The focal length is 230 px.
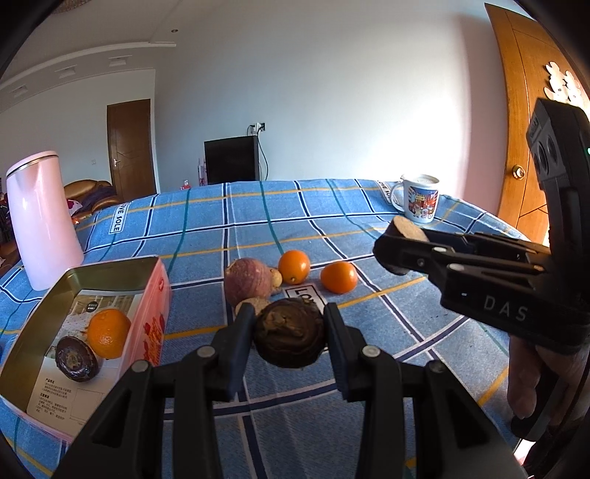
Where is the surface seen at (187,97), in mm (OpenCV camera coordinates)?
(-1298, -2003, 2187)

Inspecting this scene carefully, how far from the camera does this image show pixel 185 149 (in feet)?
8.567

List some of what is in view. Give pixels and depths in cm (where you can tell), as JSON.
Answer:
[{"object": "pink tin box", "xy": [147, 321], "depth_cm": 14.4}, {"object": "dark halved fruit", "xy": [75, 362]}, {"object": "wooden door", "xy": [523, 110]}, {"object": "dark brown wrinkled fruit", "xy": [288, 337], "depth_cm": 9.8}, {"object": "pink kettle", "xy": [42, 224]}, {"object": "small yellowish fruit", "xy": [275, 276]}]

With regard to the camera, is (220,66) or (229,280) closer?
(229,280)

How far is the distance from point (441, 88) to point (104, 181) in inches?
163.35

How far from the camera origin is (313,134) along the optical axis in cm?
135.5

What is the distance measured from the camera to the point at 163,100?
2693mm

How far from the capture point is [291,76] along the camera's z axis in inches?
49.24

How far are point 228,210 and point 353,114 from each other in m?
1.151

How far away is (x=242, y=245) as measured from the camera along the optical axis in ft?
1.090

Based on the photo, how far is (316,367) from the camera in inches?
5.91

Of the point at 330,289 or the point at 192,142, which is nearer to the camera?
the point at 330,289

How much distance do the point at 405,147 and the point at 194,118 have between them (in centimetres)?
239.2

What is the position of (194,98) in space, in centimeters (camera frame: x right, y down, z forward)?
(-115.2, -188.2, 210.2)

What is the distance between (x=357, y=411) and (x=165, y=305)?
0.189m

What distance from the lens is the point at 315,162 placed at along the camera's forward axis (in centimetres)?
143.4

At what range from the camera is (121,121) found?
2.688m

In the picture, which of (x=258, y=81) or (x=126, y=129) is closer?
(x=258, y=81)
